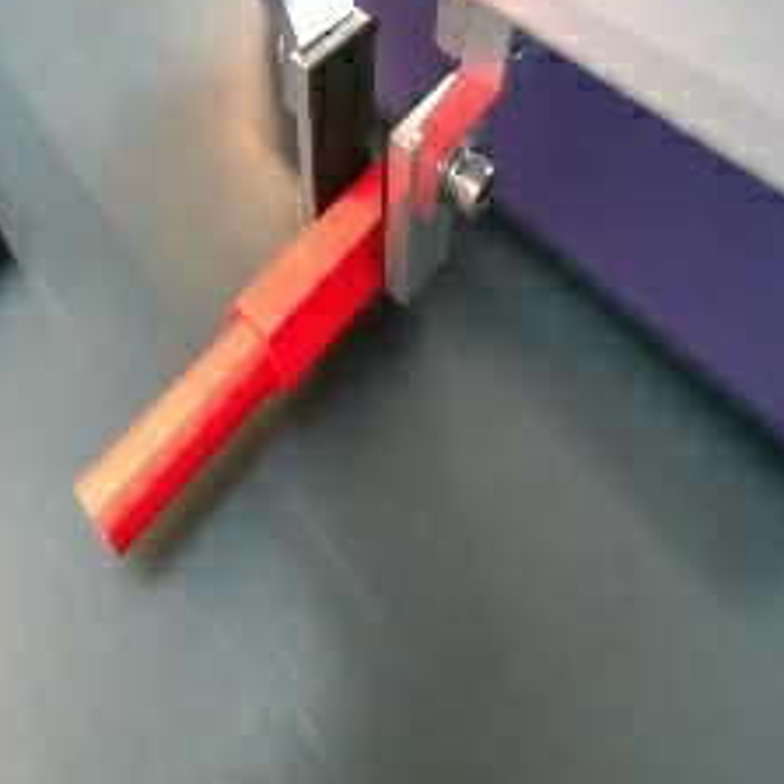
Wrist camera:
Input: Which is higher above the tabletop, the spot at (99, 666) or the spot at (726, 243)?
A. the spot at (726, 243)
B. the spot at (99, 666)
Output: A.
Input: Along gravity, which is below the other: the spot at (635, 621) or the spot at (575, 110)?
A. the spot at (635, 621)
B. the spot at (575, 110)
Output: A.
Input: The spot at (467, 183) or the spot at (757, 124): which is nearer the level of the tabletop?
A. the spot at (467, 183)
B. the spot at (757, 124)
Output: A.
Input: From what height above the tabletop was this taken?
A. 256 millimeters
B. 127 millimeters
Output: B.
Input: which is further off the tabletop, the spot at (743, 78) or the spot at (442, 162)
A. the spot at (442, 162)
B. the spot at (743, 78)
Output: B.
